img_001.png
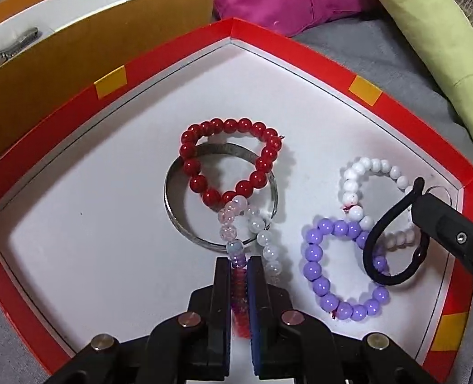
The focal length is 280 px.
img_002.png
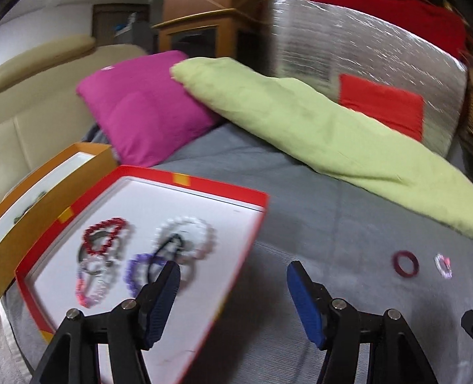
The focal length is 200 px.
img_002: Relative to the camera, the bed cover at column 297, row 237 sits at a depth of 23.6cm.
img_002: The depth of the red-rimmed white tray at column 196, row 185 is 27.0cm.
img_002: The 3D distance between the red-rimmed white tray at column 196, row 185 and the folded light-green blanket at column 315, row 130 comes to 23.7cm.
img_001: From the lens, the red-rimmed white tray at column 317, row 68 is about 21.1cm away.
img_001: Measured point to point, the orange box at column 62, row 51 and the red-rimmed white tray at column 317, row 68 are 19.8cm apart.
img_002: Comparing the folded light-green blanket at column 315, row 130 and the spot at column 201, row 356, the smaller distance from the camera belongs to the spot at column 201, row 356.
